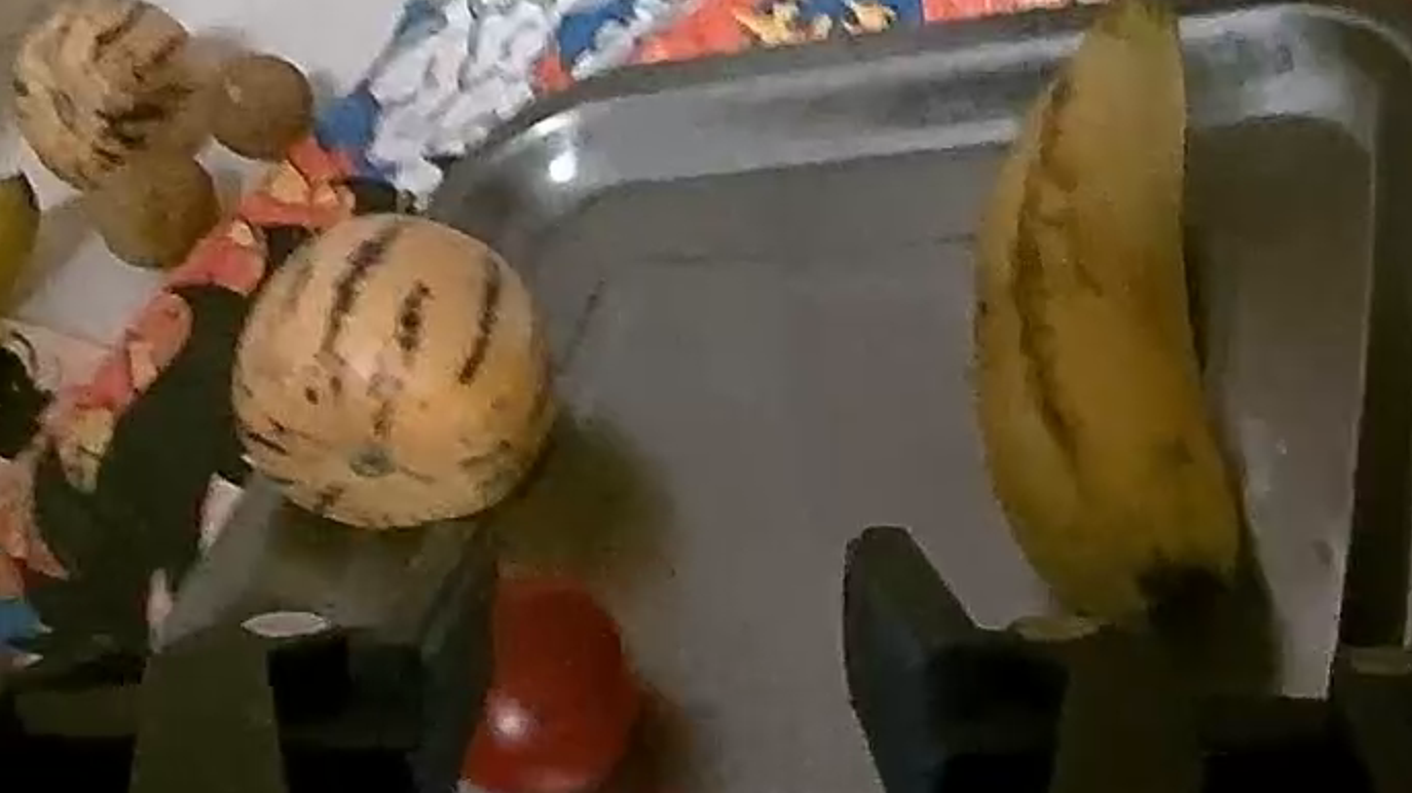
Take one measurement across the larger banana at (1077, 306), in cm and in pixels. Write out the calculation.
Real size ≈ 2.9 cm
Edges: (977, 319), (1187, 292)
Apparent size = √((1187 − 977)² + (319 − 292)²) = 212 px
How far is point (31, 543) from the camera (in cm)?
29.9
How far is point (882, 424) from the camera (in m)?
0.237
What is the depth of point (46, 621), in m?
0.281
